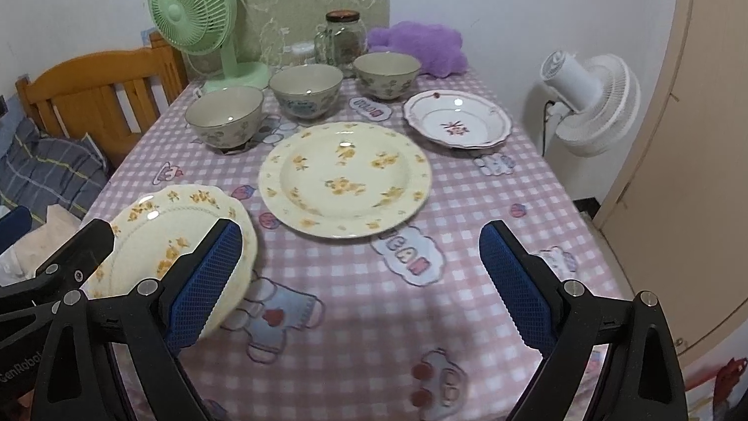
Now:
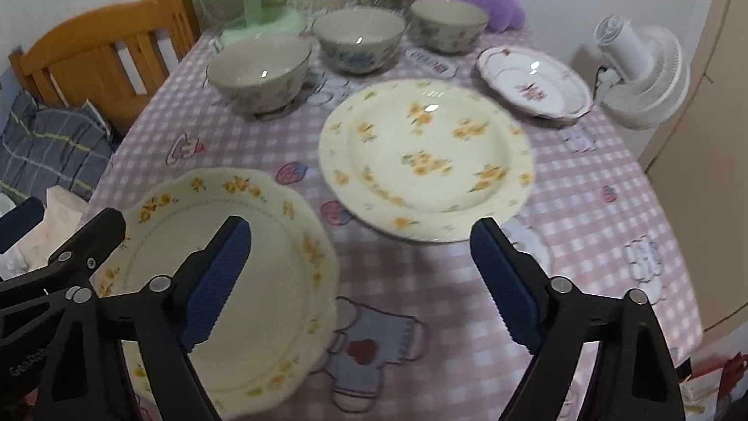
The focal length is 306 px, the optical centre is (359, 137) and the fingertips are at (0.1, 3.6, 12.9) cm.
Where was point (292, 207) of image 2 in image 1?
[235, 212]
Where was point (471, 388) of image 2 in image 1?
[356, 356]
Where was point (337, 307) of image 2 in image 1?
[257, 284]
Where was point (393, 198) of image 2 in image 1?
[311, 209]
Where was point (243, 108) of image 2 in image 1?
[212, 144]
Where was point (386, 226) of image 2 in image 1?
[296, 226]
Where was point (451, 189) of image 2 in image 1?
[359, 204]
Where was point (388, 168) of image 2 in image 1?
[312, 189]
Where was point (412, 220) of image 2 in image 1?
[315, 221]
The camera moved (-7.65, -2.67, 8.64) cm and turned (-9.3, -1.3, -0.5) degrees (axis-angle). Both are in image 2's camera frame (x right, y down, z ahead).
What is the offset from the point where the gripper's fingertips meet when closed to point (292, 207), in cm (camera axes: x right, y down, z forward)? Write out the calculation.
In image 1: (235, 212)
Lens distortion: too large to triangulate
Estimated depth ~ 23.2 cm
Right of the camera ~ -5.3 cm
Down from the camera ~ 5.4 cm
Offset = (right, down, depth) - fingertips = (-5.3, 5.4, 23.2) - (0.1, 3.6, 12.9) = (-5.4, 1.8, 10.3) cm
Is that point where the fingertips would close? no
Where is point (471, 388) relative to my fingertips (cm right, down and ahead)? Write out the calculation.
In image 1: (356, 356)
Lens distortion: too large to triangulate
Estimated depth ~ 14.8 cm
Right of the camera ~ 7.8 cm
Down from the camera ~ 17.4 cm
Offset = (right, down, depth) - fingertips = (7.8, 17.4, 14.8) - (0.1, 3.6, 12.9) = (7.7, 13.8, 1.9) cm
Is that point where the fingertips would close? no
